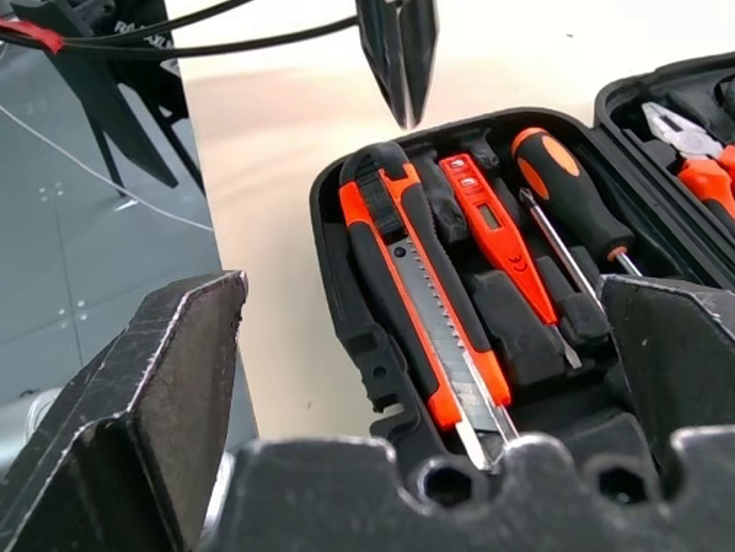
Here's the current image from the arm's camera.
nearest pick (the screwdriver located at (573,196), the spot at (565,95)) ... the screwdriver located at (573,196)
sensor-to-tester located at (501,240) distance ... 0.244 metres
the spot at (369,385) observed depth ... 0.203 metres
the knife located at (429,321) z-depth ... 0.220 metres
